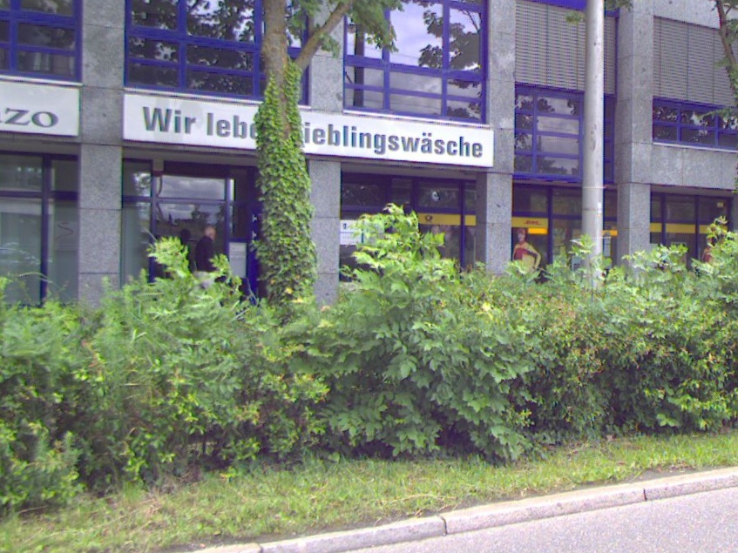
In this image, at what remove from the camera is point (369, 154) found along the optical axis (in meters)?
16.1

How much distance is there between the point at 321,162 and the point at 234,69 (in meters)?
2.14

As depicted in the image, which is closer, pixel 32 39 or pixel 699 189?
pixel 32 39

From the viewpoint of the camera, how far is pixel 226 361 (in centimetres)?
547

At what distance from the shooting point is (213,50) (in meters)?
15.0

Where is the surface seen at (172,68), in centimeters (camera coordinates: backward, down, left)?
(-1483, -336, 325)

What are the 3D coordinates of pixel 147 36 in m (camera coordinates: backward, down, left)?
(-14.60, -3.81, 3.59)

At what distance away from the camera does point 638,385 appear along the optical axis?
6721 mm

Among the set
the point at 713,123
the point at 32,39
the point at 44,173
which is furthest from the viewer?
the point at 713,123

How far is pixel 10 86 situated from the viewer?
44.5 feet

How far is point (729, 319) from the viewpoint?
23.4ft

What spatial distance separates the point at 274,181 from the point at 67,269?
7.62m

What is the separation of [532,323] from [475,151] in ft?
35.6

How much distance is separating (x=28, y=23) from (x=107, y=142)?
3521mm

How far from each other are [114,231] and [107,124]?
10.3 feet

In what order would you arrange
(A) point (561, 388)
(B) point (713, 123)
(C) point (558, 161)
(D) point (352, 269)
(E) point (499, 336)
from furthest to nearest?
(B) point (713, 123) > (C) point (558, 161) > (A) point (561, 388) > (E) point (499, 336) > (D) point (352, 269)

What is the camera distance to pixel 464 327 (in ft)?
19.4

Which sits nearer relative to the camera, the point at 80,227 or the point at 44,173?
the point at 80,227

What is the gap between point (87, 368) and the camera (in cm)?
510

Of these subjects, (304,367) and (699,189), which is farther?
(699,189)

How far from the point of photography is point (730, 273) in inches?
285

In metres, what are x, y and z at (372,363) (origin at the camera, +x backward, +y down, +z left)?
(-5.93, 0.57, -0.04)

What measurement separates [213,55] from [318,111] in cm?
199
